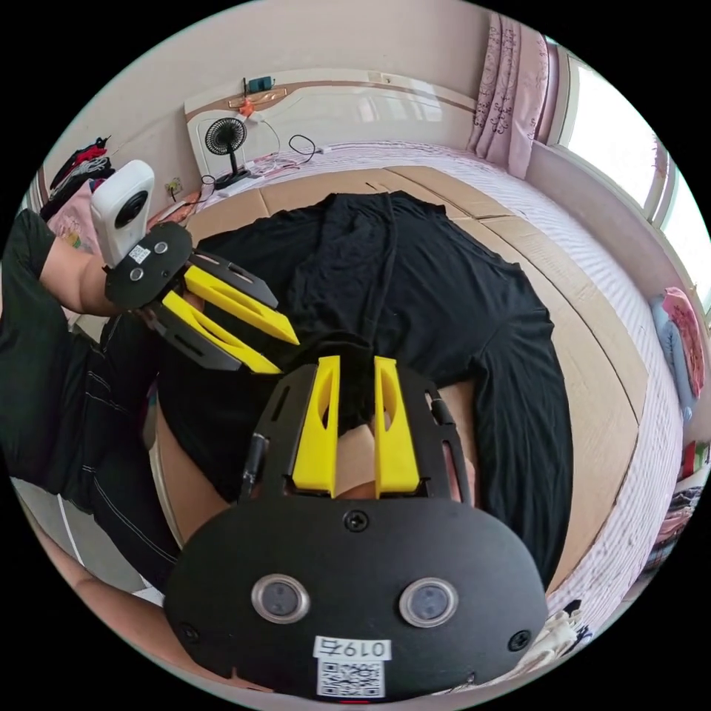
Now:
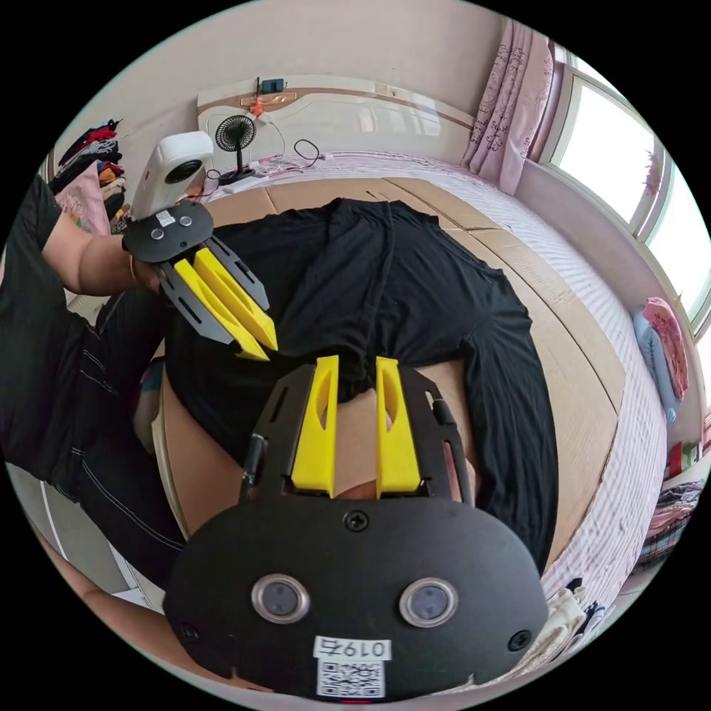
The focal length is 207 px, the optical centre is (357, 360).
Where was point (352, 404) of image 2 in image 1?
[343, 439]
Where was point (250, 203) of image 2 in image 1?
[243, 207]
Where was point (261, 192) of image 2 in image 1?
[255, 194]
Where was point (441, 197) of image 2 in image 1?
[448, 184]
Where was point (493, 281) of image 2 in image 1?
[509, 278]
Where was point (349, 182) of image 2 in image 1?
[348, 175]
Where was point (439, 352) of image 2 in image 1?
[446, 376]
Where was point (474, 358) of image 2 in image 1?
[486, 379]
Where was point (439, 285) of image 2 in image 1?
[447, 287]
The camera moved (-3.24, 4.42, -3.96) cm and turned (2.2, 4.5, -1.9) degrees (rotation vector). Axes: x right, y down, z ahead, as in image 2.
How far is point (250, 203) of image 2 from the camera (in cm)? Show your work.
Same point in image 1: (243, 207)
Lens distortion: too large to triangulate
Estimated depth ≈ 57.7 cm
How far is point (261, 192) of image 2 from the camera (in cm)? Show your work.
Same point in image 1: (255, 194)
Lens distortion: too large to triangulate
Estimated depth ≈ 63.9 cm
